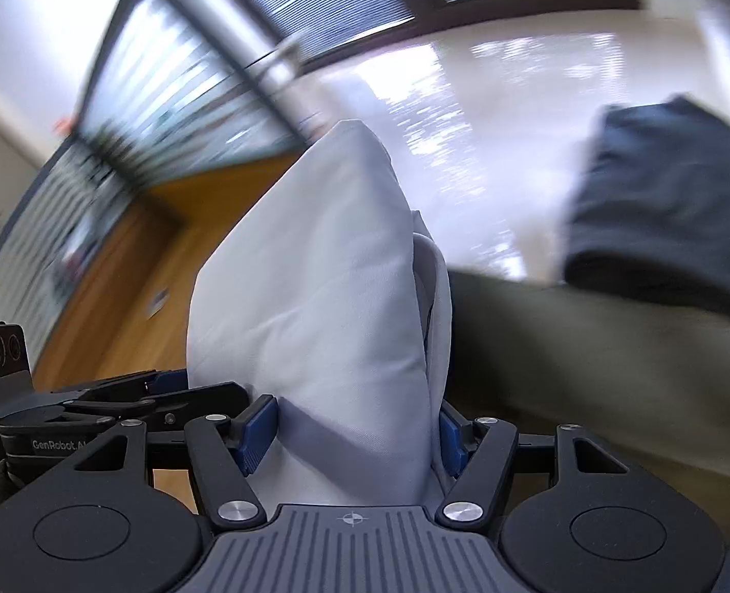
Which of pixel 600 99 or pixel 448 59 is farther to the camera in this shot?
pixel 448 59

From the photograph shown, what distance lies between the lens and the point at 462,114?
2.123 feet

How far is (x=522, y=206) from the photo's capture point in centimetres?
45.9

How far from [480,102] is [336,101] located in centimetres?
53.5

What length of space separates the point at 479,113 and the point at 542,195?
0.890 ft

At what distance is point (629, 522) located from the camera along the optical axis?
44mm

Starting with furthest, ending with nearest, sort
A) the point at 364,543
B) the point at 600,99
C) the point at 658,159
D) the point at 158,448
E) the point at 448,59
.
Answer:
the point at 448,59, the point at 600,99, the point at 658,159, the point at 158,448, the point at 364,543

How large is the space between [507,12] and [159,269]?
1.108 metres

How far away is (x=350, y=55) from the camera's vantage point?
49.84 inches

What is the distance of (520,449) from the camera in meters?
0.079

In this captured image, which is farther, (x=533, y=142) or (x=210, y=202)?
(x=210, y=202)

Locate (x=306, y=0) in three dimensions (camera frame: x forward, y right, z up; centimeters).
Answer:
(111.3, -20.7, 112.1)

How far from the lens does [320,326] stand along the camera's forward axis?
0.129 m

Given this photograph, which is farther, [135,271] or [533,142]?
[135,271]

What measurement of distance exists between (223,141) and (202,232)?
0.205 m

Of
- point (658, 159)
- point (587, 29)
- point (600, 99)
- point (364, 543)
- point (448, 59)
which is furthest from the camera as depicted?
point (448, 59)

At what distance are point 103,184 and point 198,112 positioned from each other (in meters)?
0.399

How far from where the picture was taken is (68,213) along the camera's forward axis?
0.611m

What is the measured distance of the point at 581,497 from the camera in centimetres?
5.4

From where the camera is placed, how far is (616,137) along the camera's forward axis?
0.355 m

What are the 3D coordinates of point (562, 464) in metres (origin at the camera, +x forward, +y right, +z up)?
(0.065, 0.041, -0.034)

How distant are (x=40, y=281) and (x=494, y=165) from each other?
0.897 metres

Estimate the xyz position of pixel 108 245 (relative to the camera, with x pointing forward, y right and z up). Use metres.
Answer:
(0.685, -0.549, 0.112)
